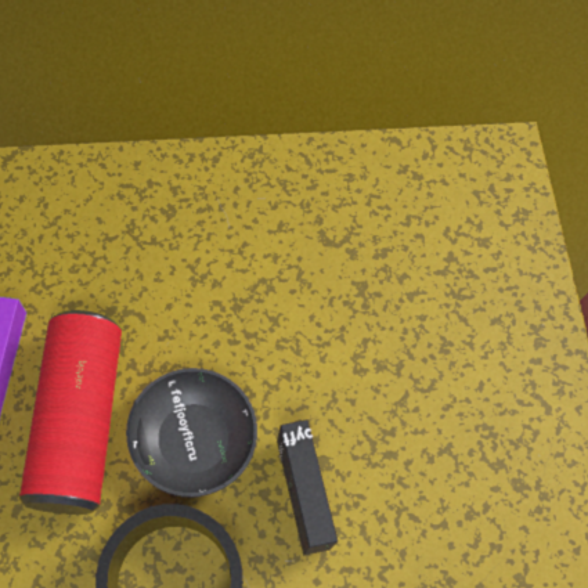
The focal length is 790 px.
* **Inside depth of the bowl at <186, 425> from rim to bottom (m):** 0.021 m
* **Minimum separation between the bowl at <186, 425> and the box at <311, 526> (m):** 0.014 m
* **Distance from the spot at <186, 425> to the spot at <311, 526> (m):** 0.122 m
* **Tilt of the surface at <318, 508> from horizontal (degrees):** 0°
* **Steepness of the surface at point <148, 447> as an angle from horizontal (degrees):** 31°
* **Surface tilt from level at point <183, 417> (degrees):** 0°
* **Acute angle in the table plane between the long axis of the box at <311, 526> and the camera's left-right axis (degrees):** 77°
